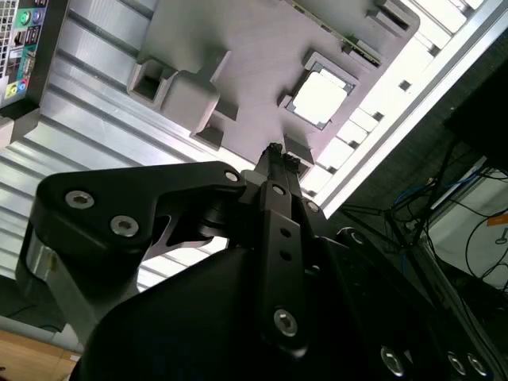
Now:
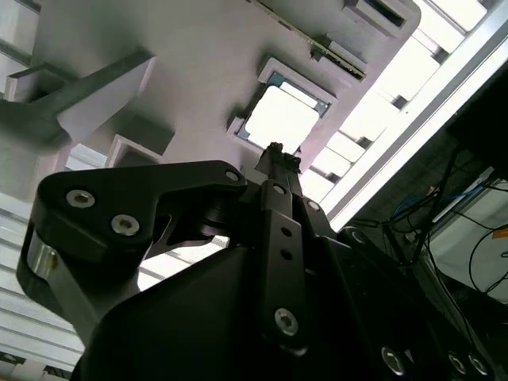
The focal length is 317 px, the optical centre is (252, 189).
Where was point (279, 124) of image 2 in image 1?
[317, 99]
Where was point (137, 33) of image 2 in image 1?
[219, 34]
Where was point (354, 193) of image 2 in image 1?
[369, 156]
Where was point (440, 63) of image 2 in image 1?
[434, 56]
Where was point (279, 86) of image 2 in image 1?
[319, 72]
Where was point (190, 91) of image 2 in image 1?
[252, 76]
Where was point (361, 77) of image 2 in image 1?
[378, 65]
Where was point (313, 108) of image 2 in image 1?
[343, 88]
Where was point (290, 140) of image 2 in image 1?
[325, 112]
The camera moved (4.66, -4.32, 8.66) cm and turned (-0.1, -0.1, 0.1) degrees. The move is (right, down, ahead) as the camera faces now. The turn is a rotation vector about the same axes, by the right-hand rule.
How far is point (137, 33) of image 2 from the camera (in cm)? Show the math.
In image 1: (219, 34)
Lens distortion: small
Without the rotation = (219, 34) rotated by (0.1, 0.1, -0.1) degrees = (219, 33)
Shift in x = 219 - 137 = 82 px
Pixels from centre = 219 - 252 = -33 px
Depth = (focal length × move right - pixels from centre × move ahead) / shift = (317 × 4.66 - (-33) × 8.66) / 82 = (1477.22 - (-285.78)) / 82 = 1763 / 82 = 21.5 cm
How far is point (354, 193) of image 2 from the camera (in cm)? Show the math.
In image 1: (369, 156)
Lens distortion: small
Without the rotation = (369, 156) rotated by (0.1, 0.1, -0.1) degrees = (370, 155)
Shift in y = 155 - 193 = -38 px
Pixels from centre = 155 - 189 = -34 px
Depth = (focal length × move down - pixels from centre × move ahead) / shift = (317 × (-4.32) - (-34) × 8.66) / (-38) = (-1369.44 - (-294.44)) / (-38) = -1075 / (-38) = 28.3 cm
